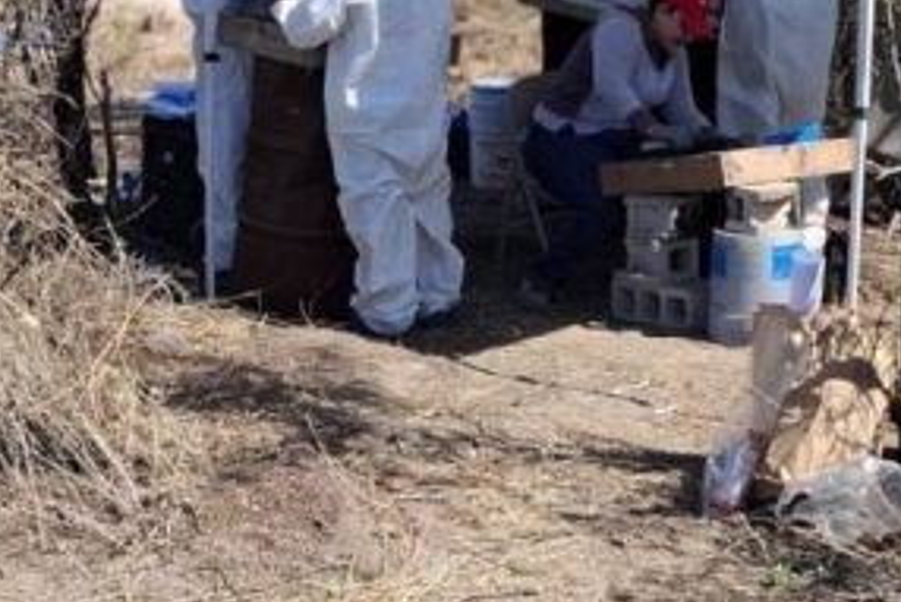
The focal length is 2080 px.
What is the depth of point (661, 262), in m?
6.750
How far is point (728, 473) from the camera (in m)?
4.910
